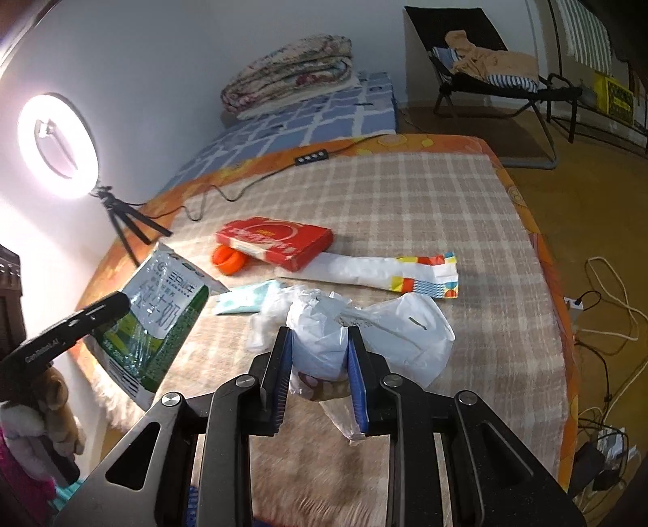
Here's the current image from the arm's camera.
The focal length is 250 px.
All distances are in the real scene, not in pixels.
[request] dist the spot at (x=286, y=116) to the spot at (x=325, y=340)?
[reply] 108 centimetres
[request] dist the spot at (x=305, y=123) to the spot at (x=165, y=359)?
[reply] 83 centimetres
[request] dist the spot at (x=472, y=209) to the spot at (x=374, y=294)?
[reply] 18 centimetres
[request] What is the depth value of the spot at (x=305, y=123)?
[reply] 76 centimetres
[request] Can you tell how much farther the camera is from the spot at (x=165, y=359) than from the spot at (x=329, y=324)?
[reply] 5 centimetres
